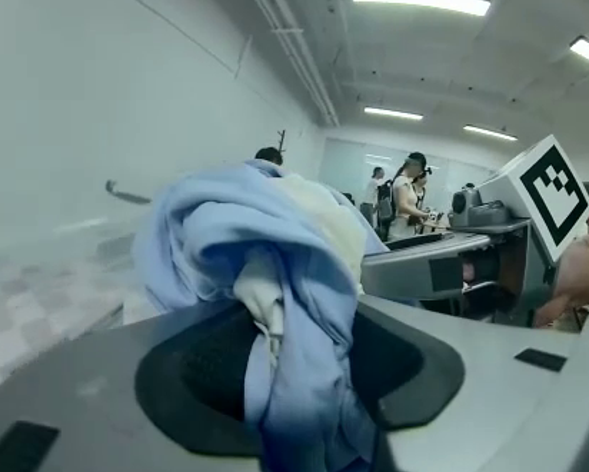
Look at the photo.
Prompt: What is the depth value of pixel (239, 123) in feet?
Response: 7.7 ft

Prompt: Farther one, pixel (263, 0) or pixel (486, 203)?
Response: pixel (263, 0)

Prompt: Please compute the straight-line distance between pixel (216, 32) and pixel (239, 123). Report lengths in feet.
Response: 3.6 ft

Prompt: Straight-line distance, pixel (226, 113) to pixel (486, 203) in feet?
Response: 8.3 ft

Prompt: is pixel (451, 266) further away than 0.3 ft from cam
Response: yep

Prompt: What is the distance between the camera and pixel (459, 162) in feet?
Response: 14.2 ft

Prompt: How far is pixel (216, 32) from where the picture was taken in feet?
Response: 4.8 ft

